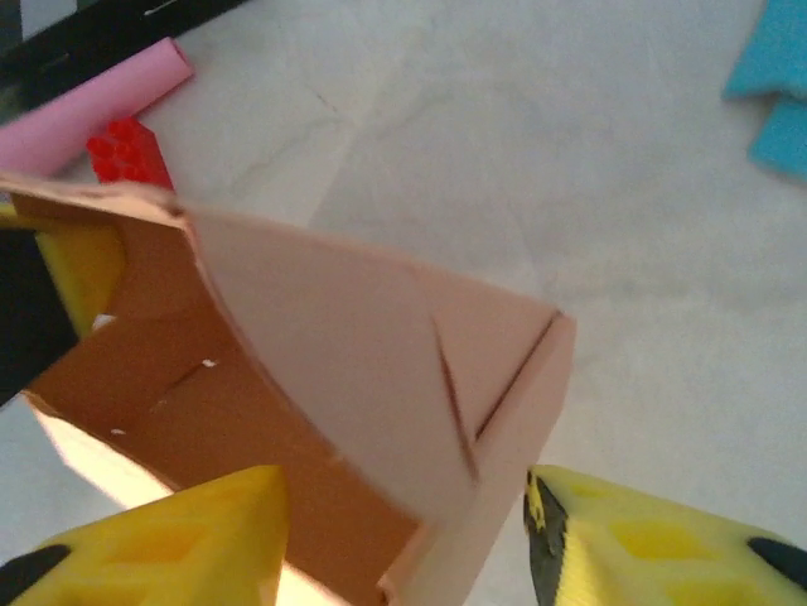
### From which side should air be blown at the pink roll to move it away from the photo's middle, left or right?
right

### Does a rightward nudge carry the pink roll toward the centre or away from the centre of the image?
toward the centre

